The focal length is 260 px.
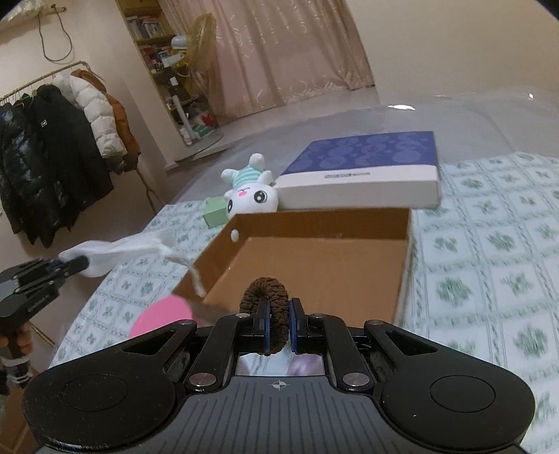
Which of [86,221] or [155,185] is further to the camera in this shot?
[155,185]

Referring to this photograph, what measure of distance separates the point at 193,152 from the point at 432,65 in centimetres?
152.0

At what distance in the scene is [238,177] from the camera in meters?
0.58

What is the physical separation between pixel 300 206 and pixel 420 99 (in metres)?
0.90

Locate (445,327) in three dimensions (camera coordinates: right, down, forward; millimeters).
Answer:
(197, 103, 253)

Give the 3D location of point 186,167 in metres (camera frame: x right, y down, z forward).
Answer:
(-0.647, -0.510, 1.670)

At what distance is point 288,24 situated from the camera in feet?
4.75

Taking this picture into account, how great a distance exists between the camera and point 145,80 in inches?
57.51

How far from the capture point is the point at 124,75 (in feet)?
4.27

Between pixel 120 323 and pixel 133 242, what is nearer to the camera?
pixel 133 242

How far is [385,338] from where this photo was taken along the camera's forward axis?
0.07m

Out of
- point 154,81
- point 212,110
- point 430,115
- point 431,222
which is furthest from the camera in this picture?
point 212,110

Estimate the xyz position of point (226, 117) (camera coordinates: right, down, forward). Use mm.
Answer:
(-479, -1113, 2126)

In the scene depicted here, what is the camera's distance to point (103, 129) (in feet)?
2.96

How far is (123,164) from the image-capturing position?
3.622 feet

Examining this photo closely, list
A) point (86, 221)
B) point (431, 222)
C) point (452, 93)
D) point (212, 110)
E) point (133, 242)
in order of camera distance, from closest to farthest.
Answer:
1. point (133, 242)
2. point (431, 222)
3. point (452, 93)
4. point (86, 221)
5. point (212, 110)

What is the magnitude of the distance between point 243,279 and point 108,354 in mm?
401

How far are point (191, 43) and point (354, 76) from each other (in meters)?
1.16

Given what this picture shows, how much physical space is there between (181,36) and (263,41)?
25.40 inches

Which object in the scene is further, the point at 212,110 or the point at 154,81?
the point at 212,110

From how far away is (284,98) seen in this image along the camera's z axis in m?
1.87

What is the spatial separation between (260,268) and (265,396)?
1.366 ft

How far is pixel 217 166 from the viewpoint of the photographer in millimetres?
1059
